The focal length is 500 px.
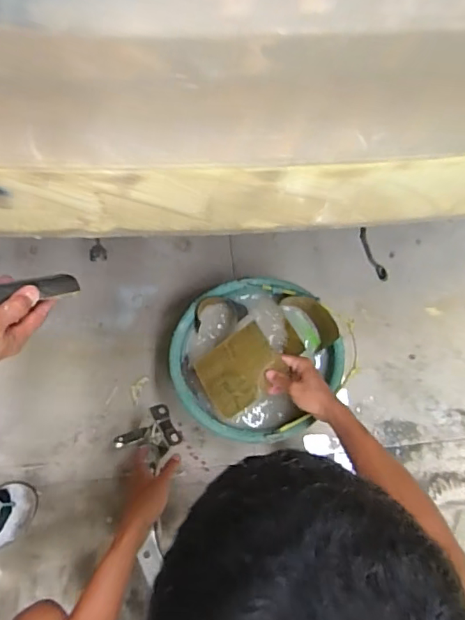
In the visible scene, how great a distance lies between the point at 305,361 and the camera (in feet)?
2.649

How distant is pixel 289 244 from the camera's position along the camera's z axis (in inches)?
43.81

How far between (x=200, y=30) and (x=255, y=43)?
0.030 metres

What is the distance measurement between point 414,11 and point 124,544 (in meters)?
0.679

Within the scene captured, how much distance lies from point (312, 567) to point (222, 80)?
0.855 ft

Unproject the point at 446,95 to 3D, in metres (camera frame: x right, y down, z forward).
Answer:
(0.135, -0.136, 0.317)

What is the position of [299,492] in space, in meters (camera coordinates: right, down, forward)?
(0.035, 0.096, 0.269)

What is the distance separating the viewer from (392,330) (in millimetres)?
1111

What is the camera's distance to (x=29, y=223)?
45.0 cm

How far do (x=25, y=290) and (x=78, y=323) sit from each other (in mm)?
623

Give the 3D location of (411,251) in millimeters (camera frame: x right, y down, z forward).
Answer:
(405, -134, 1148)

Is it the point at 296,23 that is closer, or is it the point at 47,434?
the point at 296,23

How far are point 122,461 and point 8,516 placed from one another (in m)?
0.236

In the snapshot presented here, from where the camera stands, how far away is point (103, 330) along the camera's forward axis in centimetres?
110.2

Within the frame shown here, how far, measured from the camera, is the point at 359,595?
0.225 meters

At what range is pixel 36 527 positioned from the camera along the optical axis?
100.2cm

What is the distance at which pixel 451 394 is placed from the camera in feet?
3.581

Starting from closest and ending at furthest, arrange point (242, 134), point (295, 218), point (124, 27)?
point (124, 27) → point (242, 134) → point (295, 218)

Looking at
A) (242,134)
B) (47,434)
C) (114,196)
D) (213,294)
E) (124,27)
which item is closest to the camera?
(124,27)

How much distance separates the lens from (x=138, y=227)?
0.461 meters

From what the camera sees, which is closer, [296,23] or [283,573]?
[283,573]

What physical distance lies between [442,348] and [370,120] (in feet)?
2.903
